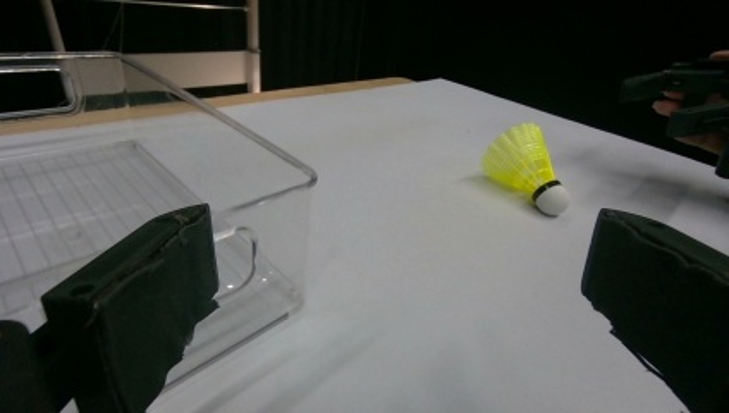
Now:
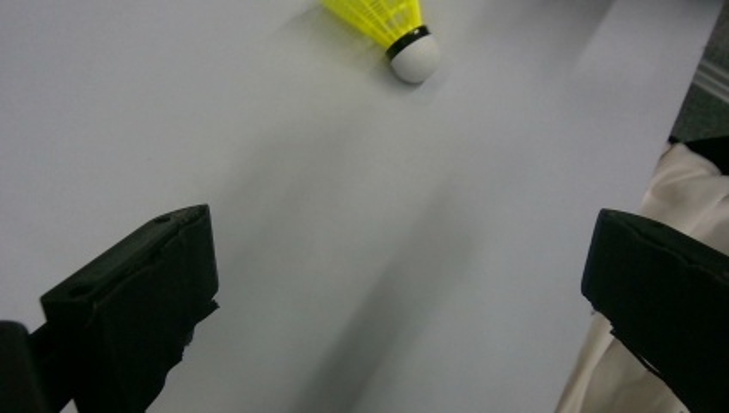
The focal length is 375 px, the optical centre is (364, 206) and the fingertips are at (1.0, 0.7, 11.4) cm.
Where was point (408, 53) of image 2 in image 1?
[549, 192]
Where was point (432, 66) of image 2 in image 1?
[564, 203]
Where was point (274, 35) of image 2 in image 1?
[449, 184]
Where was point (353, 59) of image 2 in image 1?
[506, 200]
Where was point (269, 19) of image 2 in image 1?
[448, 176]
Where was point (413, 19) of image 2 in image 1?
[549, 177]
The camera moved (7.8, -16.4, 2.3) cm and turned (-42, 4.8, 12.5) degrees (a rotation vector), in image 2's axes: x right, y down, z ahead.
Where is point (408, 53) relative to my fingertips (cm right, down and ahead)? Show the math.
Same point in image 1: (549, 192)
Lens distortion: small
Corrected for the turn = (549, 192) rotated by (42, -4.8, -12.5) degrees = (533, -209)
Parallax in y = -209 - 53 = -262 px
Pixels from centre = -209 - 206 = -415 px
Depth = (focal length * move down - pixels from centre * move ahead) / parallax = (375 * (-16.4) - (-415) * 2.3) / (-262) = (-6150 - (-954.5)) / (-262) = -5195.5 / (-262) = 19.8 cm
Right of the camera = (x - centre x) * depth / focal length = (408 - 364) * 19.8 / 375 = 2.3 cm
Down from the camera = (y - centre y) * depth / focal length = (53 - 206) * 19.8 / 375 = -8.1 cm
Offset = (right, down, depth) - fingertips = (2.3, -8.1, 19.8) - (1.0, 0.7, 11.4) = (1.3, -8.8, 8.4) cm
Is that point where the fingertips would close? no
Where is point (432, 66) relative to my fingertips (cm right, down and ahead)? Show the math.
Same point in image 1: (564, 203)
Lens distortion: small
Corrected for the turn = (564, 203) rotated by (42, -4.8, -12.5) degrees = (551, -192)
Parallax in y = -192 - 66 = -258 px
Pixels from centre = -192 - 206 = -398 px
Depth = (focal length * move down - pixels from centre * move ahead) / parallax = (375 * (-16.4) - (-398) * 2.3) / (-258) = (-6150 - (-915.4)) / (-258) = -5234.6 / (-258) = 20.3 cm
Right of the camera = (x - centre x) * depth / focal length = (432 - 364) * 20.3 / 375 = 3.7 cm
Down from the camera = (y - centre y) * depth / focal length = (66 - 206) * 20.3 / 375 = -7.6 cm
Offset = (right, down, depth) - fingertips = (3.7, -7.6, 20.3) - (1.0, 0.7, 11.4) = (2.7, -8.3, 8.9) cm
Is that point where the fingertips would close? no
